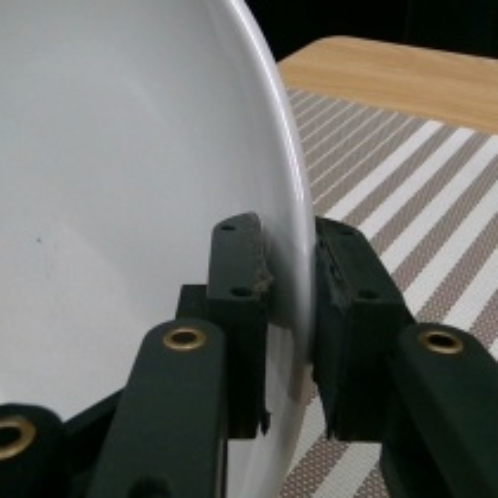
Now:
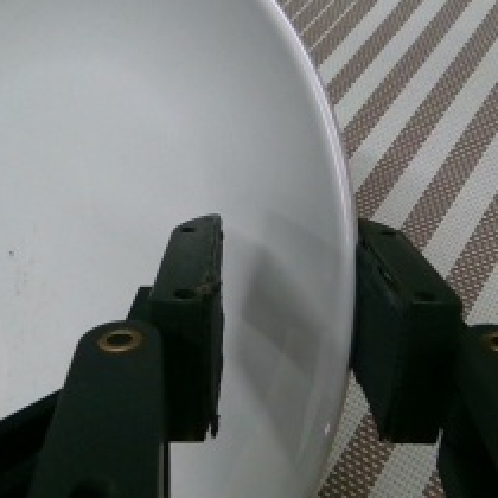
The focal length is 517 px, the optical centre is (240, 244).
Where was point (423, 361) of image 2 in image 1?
on the gripper
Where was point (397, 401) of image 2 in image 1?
on the gripper
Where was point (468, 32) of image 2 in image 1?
[477, 171]
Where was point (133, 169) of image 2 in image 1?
hidden
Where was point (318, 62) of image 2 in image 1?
[360, 179]
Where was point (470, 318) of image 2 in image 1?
hidden
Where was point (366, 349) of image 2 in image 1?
on the gripper
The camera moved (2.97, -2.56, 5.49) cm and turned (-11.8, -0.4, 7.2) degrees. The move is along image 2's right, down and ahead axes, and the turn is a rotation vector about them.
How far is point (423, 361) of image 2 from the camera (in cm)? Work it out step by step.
Same point in image 1: it moves with the camera, so can't triangulate
Depth ≈ 7.2 cm
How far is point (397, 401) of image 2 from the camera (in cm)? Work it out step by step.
Same point in image 1: it moves with the camera, so can't triangulate
Depth ≈ 7.4 cm
